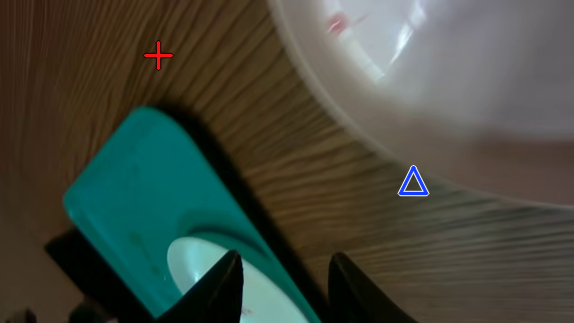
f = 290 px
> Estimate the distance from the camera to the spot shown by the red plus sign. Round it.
20 cm.
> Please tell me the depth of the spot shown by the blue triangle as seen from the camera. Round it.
15 cm.
